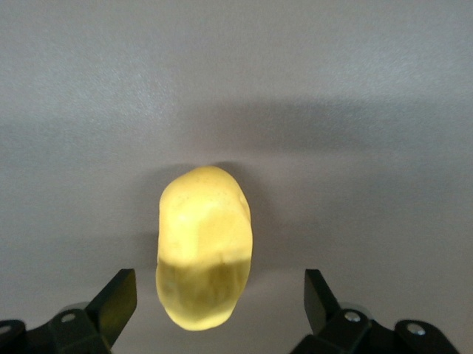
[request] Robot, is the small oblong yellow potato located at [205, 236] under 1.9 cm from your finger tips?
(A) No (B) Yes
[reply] (A)
